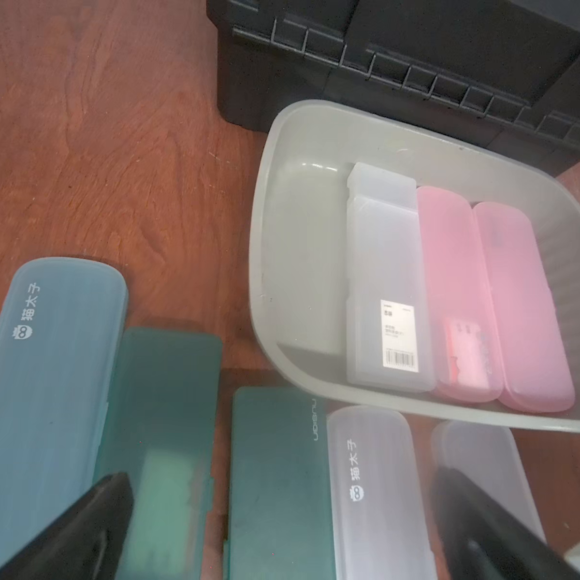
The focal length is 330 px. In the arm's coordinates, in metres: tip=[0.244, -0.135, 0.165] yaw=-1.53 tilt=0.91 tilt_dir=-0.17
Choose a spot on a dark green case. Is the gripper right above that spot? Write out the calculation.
Dark green case: at (280, 534)
Going straight down, the gripper lands at: (232, 464)
Error right in the image ≈ 0.032 m
Error up in the image ≈ -0.038 m
Image right, in the arm's axes = (cos(yaw), sin(yaw)) = (cos(-1.53), sin(-1.53)) = (0.041, -0.999)
Image up, in the arm's axes = (-sin(yaw), cos(yaw)) = (0.999, 0.041)
Move = error right × image right + error up × image up = 0.032 × (0.041, -0.999) + (-0.038) × (0.999, 0.041) = (-0.037, -0.034) m
New position = tip + move = (0.244, -0.135) + (-0.037, -0.034) = (0.207, -0.169) m
Distance to move = √((-0.037)² + (-0.034)²) = 0.050 m
Lined up (within 0.02 m)? 0.050 ≥ 0.02, so no
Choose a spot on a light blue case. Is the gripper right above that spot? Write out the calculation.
Light blue case: at (22, 468)
Going straight down, the gripper lands at: (232, 464)
Error right in the image ≈ -0.123 m
Error up in the image ≈ -0.001 m
Image right, in the arm's axes = (cos(yaw), sin(yaw)) = (cos(-1.53), sin(-1.53)) = (0.041, -0.999)
Image up, in the arm's axes = (-sin(yaw), cos(yaw)) = (0.999, 0.041)
Move = error right × image right + error up × image up = -0.123 × (0.041, -0.999) + (-0.001) × (0.999, 0.041) = (-0.006, 0.123) m
New position = tip + move = (0.244, -0.135) + (-0.006, 0.123) = (0.238, -0.012) m
Distance to move = √((-0.006)² + 0.123²) = 0.123 m
Lined up (within 0.02 m)? 0.123 ≥ 0.02, so no
